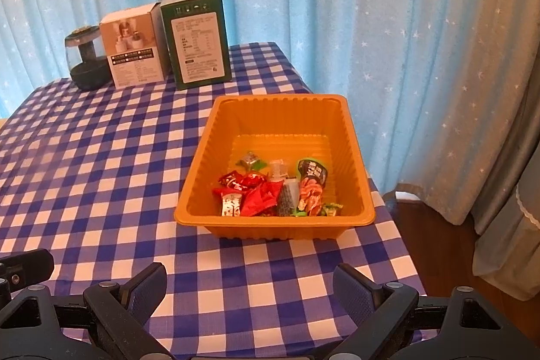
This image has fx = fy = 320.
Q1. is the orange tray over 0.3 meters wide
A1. nope

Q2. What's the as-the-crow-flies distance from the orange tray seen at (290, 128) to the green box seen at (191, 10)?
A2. roughly 0.319 meters

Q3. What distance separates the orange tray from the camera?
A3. roughly 0.528 meters

